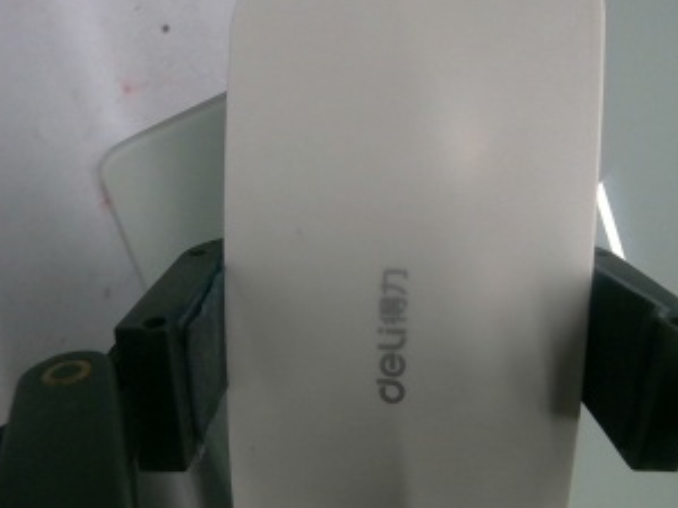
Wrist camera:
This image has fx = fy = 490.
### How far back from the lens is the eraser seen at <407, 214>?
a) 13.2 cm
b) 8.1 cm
b

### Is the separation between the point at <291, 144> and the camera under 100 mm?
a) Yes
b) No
a

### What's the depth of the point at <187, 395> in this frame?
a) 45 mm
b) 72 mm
b

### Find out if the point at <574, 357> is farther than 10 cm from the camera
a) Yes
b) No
b

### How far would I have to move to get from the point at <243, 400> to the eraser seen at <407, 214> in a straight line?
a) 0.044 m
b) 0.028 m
a

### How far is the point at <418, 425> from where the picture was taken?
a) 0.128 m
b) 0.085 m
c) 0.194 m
b

